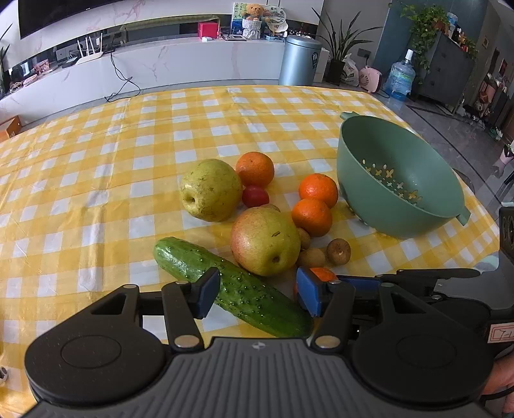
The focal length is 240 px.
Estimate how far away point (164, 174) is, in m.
0.30
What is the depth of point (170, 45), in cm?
120.8
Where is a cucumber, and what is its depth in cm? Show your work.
Position in the image: (231, 286)
Opposite edges: (221, 308), (244, 269)
Span in the image = sqrt((244 - 221)^2 + (308 - 269)^2) = 45 px
Physical span: about 3.7 cm
Depth = focal length * physical span / span in the image = 240 * 3.7 / 45 = 19.7 cm
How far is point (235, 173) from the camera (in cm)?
24.6
